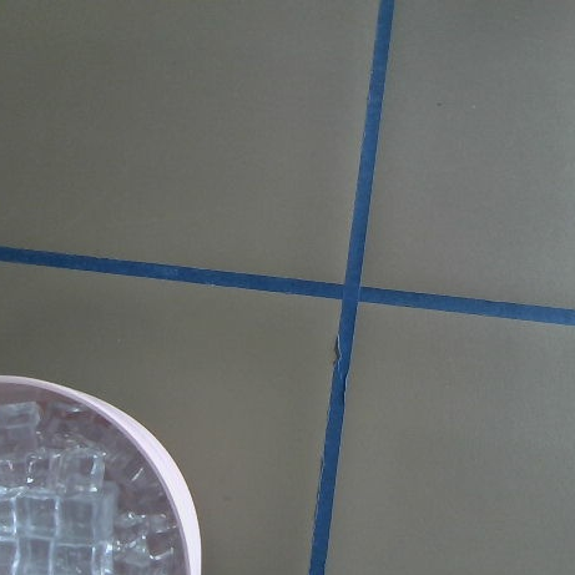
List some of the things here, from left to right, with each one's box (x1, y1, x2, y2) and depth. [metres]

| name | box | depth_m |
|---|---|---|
| clear plastic cube | [16, 488, 59, 538] | 0.315 |
| clear plastic cube | [25, 448, 60, 488] | 0.324 |
| clear plastic cube | [52, 447, 105, 493] | 0.322 |
| clear plastic cube | [59, 483, 118, 543] | 0.315 |

